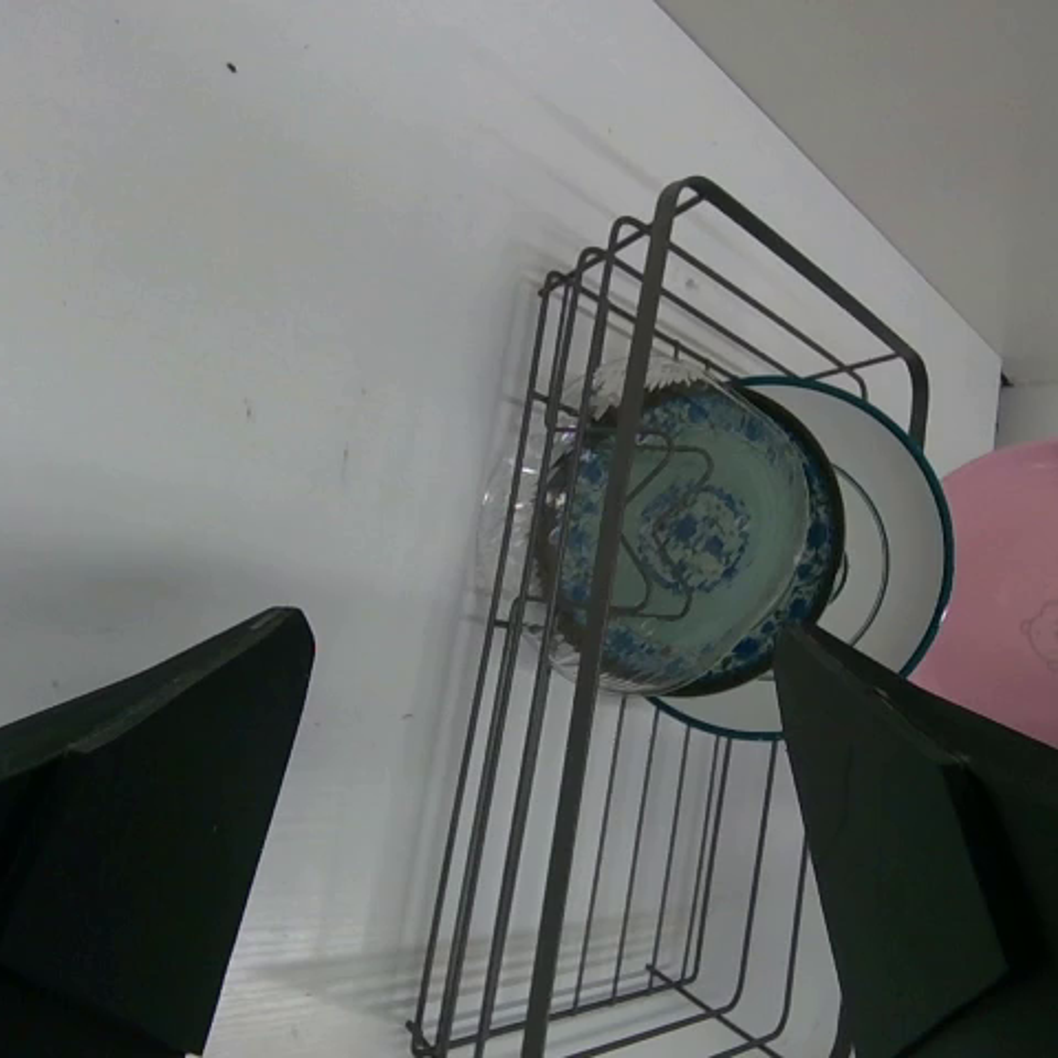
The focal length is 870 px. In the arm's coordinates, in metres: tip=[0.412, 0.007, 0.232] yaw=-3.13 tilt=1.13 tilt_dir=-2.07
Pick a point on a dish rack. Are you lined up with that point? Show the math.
Dish rack: at (653, 946)
Going straight down, the gripper lands at: (112, 592)
Gap right in the picture ~ 0.305 m
Gap up in the picture ~ -0.220 m
Picture right, in the arm's axes = (cos(yaw), sin(yaw)) = (cos(-3.13), sin(-3.13)) = (-1.000, -0.012)
Picture up, in the arm's axes = (-sin(yaw), cos(yaw)) = (0.012, -1.000)
Move = gap right * picture right + gap up * picture up = 0.305 * (-1.000, -0.012) + (-0.220) * (0.012, -1.000) = (-0.308, 0.216) m
Goal = tip + move = (0.412, 0.007) + (-0.308, 0.216) = (0.104, 0.223) m
Distance to move = sqrt((-0.308)**2 + 0.216**2) = 0.376 m
Lined up (within 0.02 m)? 0.376 >= 0.02, so no
